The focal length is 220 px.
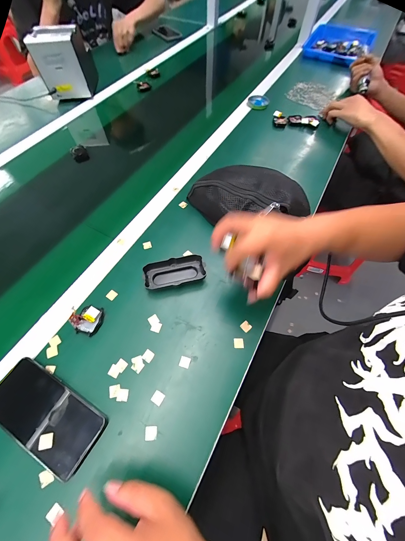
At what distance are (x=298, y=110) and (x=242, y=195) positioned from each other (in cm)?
56.2

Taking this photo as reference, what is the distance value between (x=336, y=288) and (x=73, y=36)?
4.861ft

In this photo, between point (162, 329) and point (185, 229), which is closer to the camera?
point (162, 329)

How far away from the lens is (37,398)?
31.8 cm

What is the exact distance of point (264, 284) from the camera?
1.006ft

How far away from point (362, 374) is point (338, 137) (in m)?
0.671

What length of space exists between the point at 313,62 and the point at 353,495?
138.0 cm

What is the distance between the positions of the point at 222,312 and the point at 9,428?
13.28 inches

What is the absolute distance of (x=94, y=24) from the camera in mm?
937

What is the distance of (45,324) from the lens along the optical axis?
1.270ft

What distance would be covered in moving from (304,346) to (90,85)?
3.157 feet

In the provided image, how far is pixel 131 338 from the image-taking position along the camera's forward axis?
1.221 ft

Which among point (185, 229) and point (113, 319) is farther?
point (185, 229)

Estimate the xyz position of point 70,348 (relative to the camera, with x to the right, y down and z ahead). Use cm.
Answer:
(-21.2, 12.6, 36.3)

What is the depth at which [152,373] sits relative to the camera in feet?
1.144

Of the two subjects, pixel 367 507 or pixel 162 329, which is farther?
pixel 162 329

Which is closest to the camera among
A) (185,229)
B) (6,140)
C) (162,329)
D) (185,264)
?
(162,329)

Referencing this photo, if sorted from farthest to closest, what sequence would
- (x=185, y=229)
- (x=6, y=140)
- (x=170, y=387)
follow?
1. (x=6, y=140)
2. (x=185, y=229)
3. (x=170, y=387)

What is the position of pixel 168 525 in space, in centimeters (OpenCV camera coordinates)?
(-3.4, 25.4, 22.7)

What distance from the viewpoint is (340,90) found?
0.825 metres

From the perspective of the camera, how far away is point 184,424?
32.0 cm

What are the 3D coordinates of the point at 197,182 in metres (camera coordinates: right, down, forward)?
(-0.011, -0.182, 0.463)

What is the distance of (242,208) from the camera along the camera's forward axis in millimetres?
416
